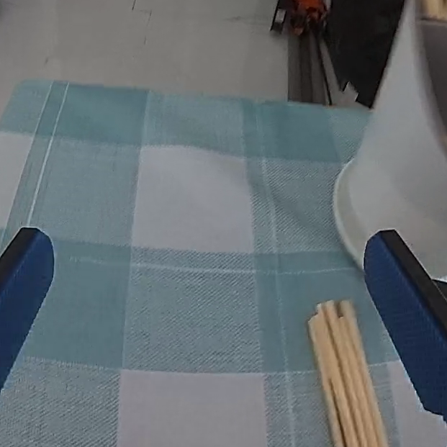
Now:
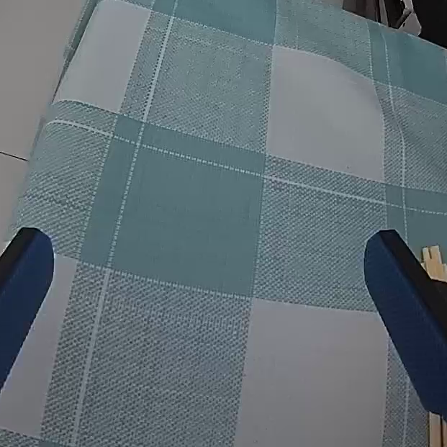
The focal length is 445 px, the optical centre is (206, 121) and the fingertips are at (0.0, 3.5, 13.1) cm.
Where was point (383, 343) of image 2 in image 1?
[260, 400]
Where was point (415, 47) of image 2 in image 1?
[295, 114]
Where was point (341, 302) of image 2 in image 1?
[209, 367]
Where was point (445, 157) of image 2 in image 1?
[325, 215]
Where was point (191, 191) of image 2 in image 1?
[65, 285]
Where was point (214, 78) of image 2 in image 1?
[86, 185]
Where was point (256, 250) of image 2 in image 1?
[124, 328]
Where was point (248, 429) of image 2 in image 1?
out of view
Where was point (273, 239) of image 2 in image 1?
[140, 317]
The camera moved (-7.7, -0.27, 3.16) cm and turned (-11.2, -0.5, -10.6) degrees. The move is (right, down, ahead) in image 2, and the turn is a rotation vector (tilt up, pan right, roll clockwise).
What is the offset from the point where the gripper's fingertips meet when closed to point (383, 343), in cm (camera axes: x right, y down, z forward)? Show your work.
In image 1: (260, 400)
Lens distortion: too large to triangulate
Depth by eye ≈ 17.7 cm
Right of the camera ≈ 8.3 cm
Down from the camera ≈ 10.4 cm
Offset = (right, down, depth) - fingertips = (8.3, 10.4, 17.7) - (0.0, 3.5, 13.1) = (8.3, 6.9, 4.6) cm
Between the fingers? no
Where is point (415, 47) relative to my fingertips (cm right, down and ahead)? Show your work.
In image 1: (295, 114)
Lens distortion: too large to triangulate
Depth by eye ≈ 29.8 cm
Right of the camera ≈ 15.4 cm
Down from the camera ≈ -5.4 cm
Offset = (right, down, depth) - fingertips = (15.4, -5.4, 29.8) - (0.0, 3.5, 13.1) = (15.4, -8.9, 16.7) cm
Between the fingers? no
